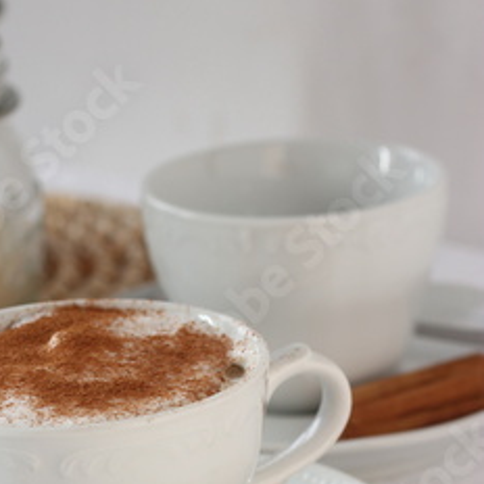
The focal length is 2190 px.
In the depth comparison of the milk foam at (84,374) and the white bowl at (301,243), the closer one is the milk foam.
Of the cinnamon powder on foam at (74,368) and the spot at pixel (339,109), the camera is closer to the cinnamon powder on foam at (74,368).
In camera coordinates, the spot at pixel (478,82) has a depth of 90 cm.
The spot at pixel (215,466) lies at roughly 55 cm from the camera.
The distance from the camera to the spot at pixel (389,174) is 77 cm.
